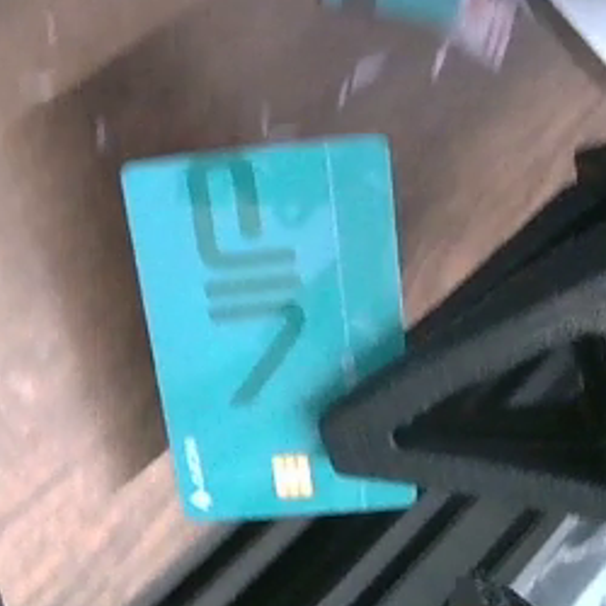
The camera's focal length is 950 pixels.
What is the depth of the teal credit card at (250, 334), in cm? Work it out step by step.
Physical span ≈ 5.3 cm
Edges: (152, 344), (401, 320)
Span in the image = √((401 - 152)² + (344 - 320)²) = 250 px
Depth = focal length · physical span / span in the image = 950 · 5.3 / 250 = 20.1 cm
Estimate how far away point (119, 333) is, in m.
0.229
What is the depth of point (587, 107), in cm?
33.0
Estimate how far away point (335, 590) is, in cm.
27.7
